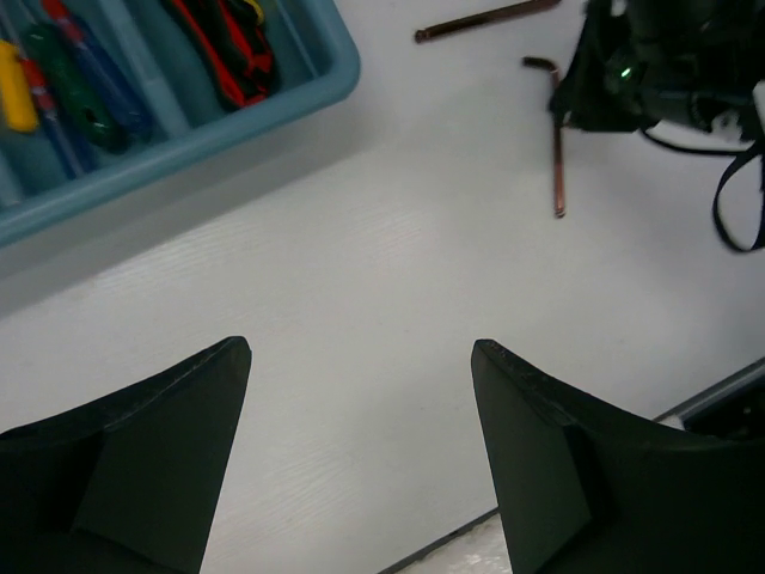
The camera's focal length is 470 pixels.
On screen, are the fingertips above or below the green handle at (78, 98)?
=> below
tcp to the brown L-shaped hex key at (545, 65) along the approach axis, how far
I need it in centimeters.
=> 39.0cm
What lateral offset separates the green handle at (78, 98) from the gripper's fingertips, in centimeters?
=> 21.6cm to the left
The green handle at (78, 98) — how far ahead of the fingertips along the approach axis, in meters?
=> 0.243m
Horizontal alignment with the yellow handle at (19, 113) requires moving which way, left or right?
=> left
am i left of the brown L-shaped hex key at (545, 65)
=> yes
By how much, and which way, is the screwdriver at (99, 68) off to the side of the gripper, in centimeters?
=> 20.0cm to the left
